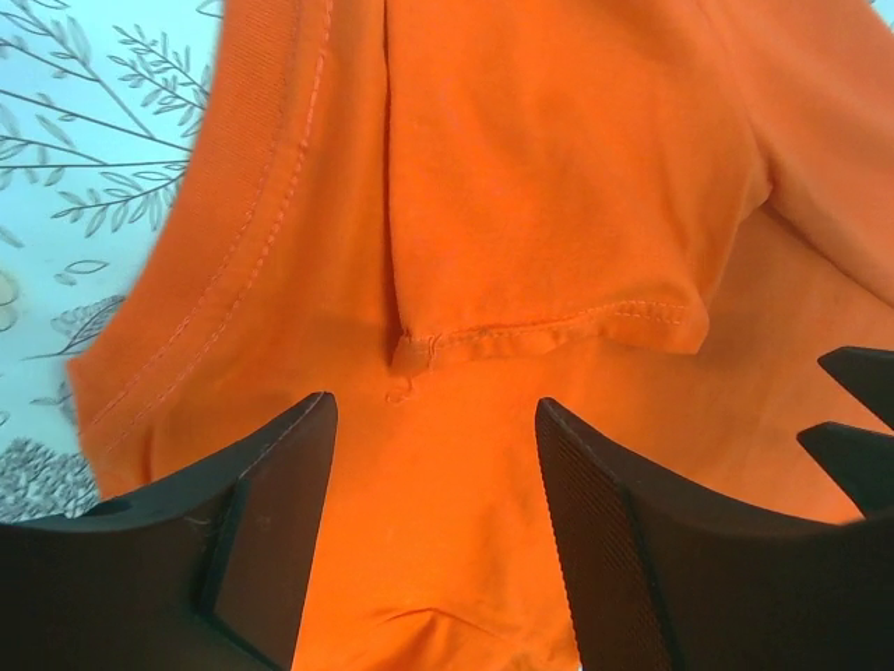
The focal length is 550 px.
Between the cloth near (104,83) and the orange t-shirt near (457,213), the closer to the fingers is the orange t-shirt.
